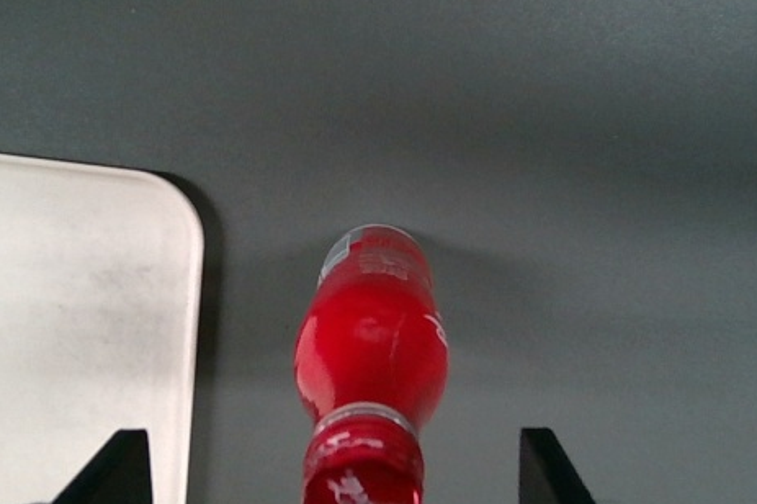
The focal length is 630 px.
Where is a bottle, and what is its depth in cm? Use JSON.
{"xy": [371, 339], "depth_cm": 18.8}
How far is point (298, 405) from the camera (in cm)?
32.3
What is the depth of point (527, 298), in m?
0.313
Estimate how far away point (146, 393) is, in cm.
32.1
